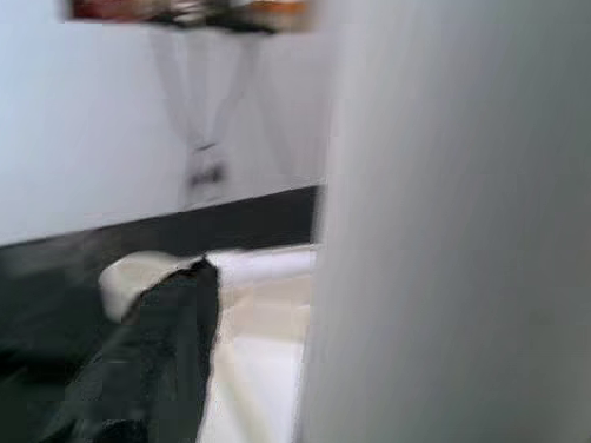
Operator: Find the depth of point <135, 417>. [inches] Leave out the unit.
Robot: 2.3
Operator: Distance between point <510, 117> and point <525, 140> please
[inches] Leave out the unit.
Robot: 0.1
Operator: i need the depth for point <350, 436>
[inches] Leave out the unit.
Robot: 2.4
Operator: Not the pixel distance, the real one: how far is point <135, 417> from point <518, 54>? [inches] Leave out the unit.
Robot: 2.3
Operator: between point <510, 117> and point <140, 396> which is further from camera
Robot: point <140, 396>
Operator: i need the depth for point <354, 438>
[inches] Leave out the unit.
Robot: 2.4
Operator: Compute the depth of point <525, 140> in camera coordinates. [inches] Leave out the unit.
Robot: 1.7
